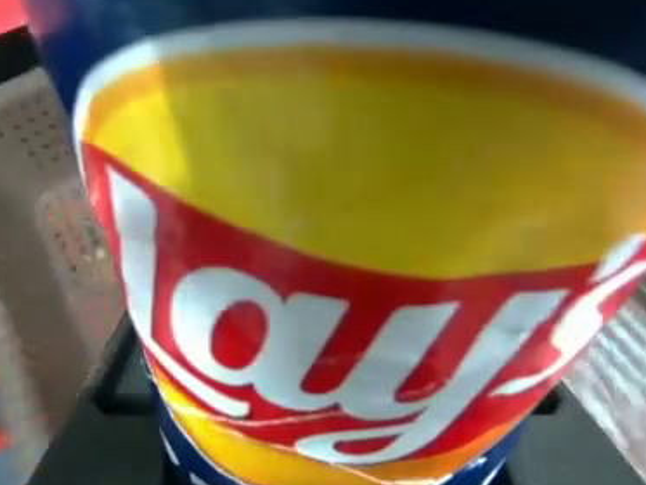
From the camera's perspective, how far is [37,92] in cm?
38.1

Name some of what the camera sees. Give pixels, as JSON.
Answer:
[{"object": "chip can", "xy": [390, 279]}]

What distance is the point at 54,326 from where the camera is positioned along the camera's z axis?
31.4 cm

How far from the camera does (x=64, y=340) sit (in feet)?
1.03

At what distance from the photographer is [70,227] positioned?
1.231ft

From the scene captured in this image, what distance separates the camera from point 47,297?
329mm
